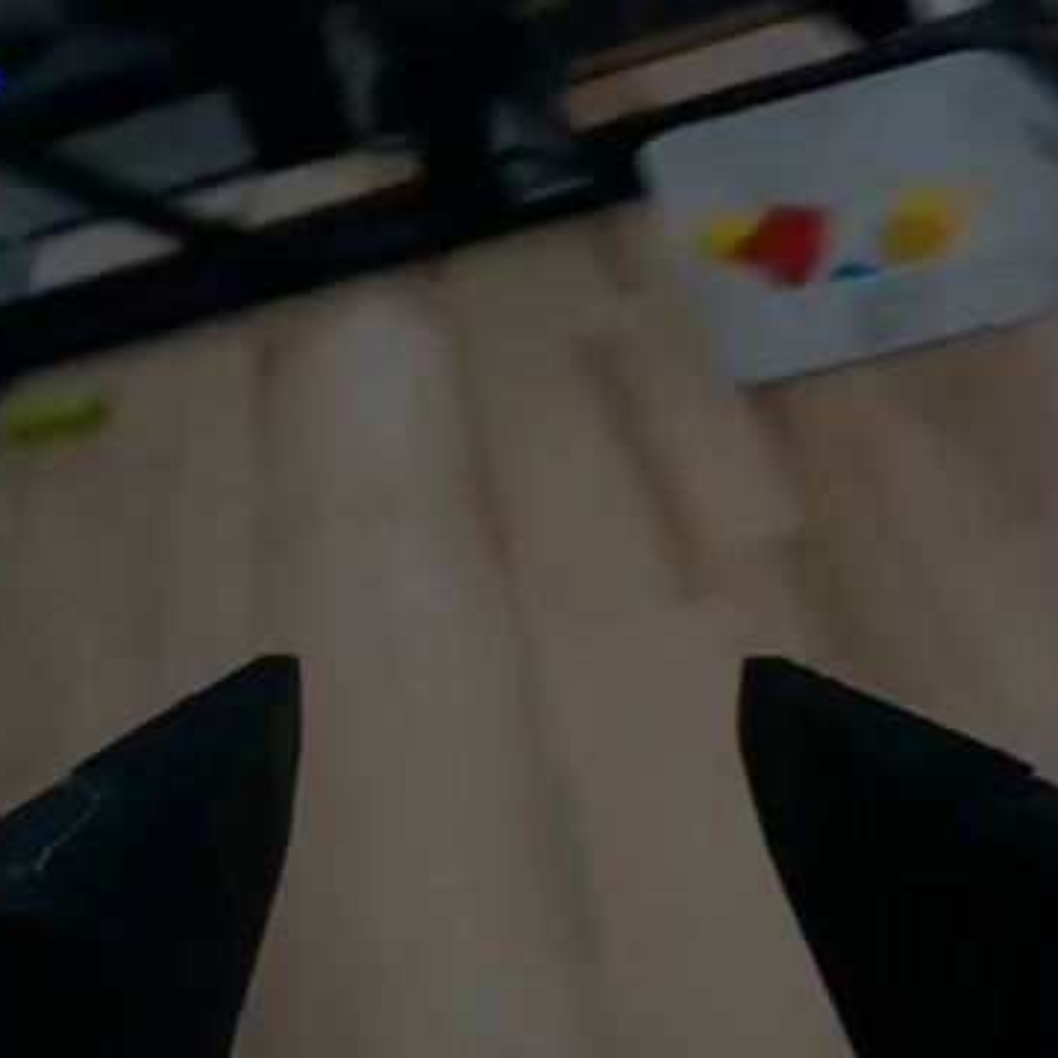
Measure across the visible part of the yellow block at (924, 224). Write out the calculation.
Actual size ≈ 4.0 cm
Edge pixels: (883, 224), (959, 224)
Size in the image = 959 - 883 = 76 px
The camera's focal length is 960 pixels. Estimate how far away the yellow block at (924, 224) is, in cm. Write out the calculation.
Depth = focal length * actual size / size in the image = 960 * 4.0 / 76 = 50.5 cm
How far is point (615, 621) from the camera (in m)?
0.427
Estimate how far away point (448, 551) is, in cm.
47.9
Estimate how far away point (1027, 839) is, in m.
0.065
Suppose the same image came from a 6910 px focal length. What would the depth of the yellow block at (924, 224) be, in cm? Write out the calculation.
Depth = focal length * actual size / size in the image = 6910 * 4.0 / 76 = 363.7 cm
